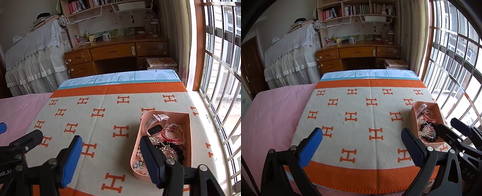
### Quick one: depth of the orange-and-cream blanket at (102, 128), in centimetres? Leave out the unit.
36.1

### From this vantage point, how far off is the pink tray at (188, 138), in centimetres? Leave out the unit.
24.4

### If you measured straight from the pink tray at (188, 138) to the orange-and-cream blanket at (102, 128) with a ruler, what would you get, in centimetres? Leave out the unit.
24.8

### If you measured straight from point (94, 49) to point (80, 20) with a ruler, what would you get, in centimetres? Leave out the unit.
50.3

### Give me the range from the camera to point (57, 38). I need it in centimetres. Leave out the unit.
125.4

### In terms of distance from the camera, does point (134, 45) exceed point (105, 134)? (Y/N)
Y

### Distance of point (94, 49) from the lens, in centimetres? Leave out the unit.
122.9

